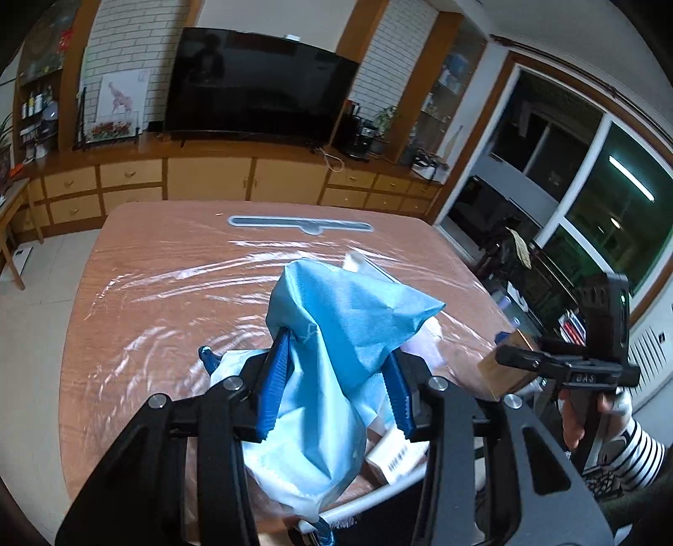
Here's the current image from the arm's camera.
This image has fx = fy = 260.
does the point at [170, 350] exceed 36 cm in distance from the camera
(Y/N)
N
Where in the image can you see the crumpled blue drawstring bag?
[336, 336]
